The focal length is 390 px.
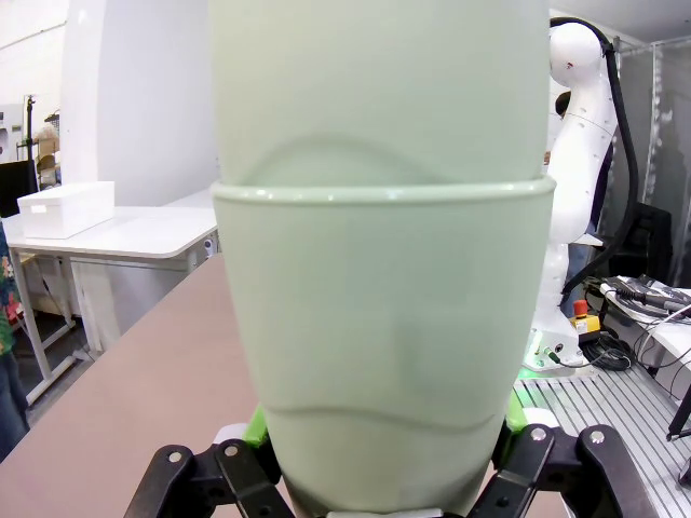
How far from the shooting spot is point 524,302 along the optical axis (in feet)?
0.236

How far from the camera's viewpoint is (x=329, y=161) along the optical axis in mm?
59

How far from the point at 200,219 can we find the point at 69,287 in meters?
1.590

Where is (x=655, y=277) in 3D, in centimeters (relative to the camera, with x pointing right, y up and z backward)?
(235.5, -8.6, -235.3)

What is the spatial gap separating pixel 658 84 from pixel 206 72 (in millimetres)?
3916

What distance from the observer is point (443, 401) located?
0.074 m

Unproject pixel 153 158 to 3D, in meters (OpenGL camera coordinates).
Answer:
(-1.200, 0.667, -2.134)

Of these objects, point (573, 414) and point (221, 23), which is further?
point (573, 414)

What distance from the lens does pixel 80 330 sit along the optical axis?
2194 millimetres

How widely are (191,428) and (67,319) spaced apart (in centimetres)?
250.4

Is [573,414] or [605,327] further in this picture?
[605,327]

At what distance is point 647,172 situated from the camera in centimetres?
274.2

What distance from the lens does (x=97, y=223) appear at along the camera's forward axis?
1261mm

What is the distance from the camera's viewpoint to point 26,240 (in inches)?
41.16

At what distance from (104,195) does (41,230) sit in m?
0.303

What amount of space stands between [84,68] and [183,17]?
970 mm

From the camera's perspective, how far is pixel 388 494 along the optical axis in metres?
0.085

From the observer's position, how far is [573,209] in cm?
63.1

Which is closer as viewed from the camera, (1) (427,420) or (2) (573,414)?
(1) (427,420)

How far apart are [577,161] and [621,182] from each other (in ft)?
10.020

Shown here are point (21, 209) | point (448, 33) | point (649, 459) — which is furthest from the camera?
point (21, 209)

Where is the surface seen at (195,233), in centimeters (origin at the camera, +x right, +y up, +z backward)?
(-49.9, 10.8, -120.4)

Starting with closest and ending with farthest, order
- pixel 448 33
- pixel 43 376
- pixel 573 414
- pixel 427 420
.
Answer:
pixel 448 33 → pixel 427 420 → pixel 573 414 → pixel 43 376
